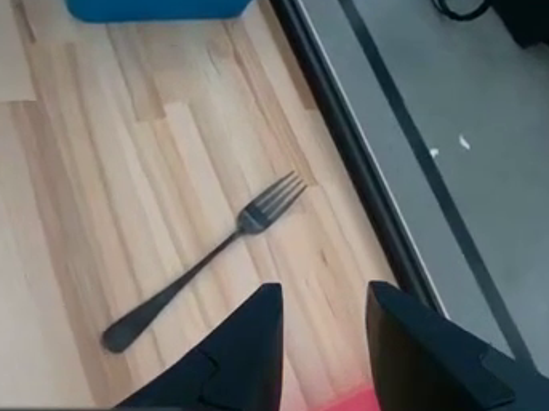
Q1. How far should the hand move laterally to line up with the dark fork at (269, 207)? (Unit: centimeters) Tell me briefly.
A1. Something like 2.1 cm to the left.

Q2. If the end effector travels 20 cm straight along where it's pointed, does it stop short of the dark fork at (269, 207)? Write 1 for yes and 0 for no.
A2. 1

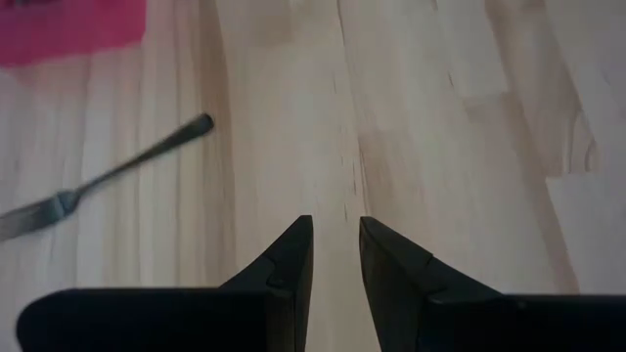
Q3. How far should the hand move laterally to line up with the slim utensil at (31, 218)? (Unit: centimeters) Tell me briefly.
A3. Something like 26.5 cm to the left.

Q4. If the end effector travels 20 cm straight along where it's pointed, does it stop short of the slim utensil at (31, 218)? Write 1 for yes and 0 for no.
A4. 0

